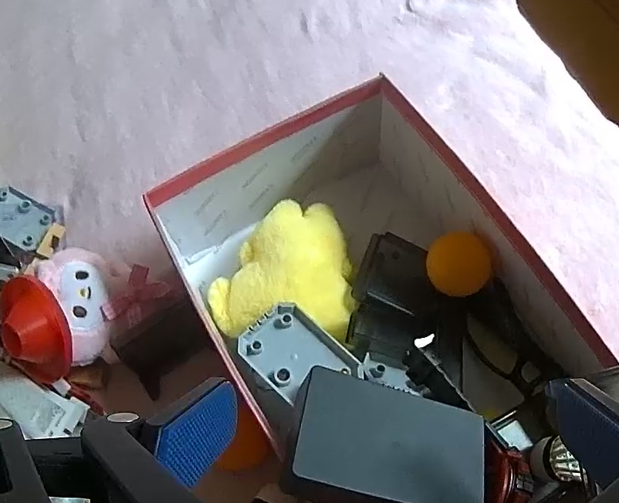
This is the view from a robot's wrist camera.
range offset the red cone at [36, 326] behind the flat black case at [387, 446]: 7.4cm
nearer the camera, the yellow plush at [287, 272] or the spot at [542, 88]: The yellow plush at [287, 272]
sensor-to-red box at [264, 149] distance: 34.7cm
distance from the yellow plush at [287, 272] to the pink plush doll at [79, 295]: 13.2cm
farther target (the orange ball at [458, 262], the spot at [35, 44]): The spot at [35, 44]
larger camera distance the pink plush doll at [79, 295] or the spot at [207, 271]: The spot at [207, 271]
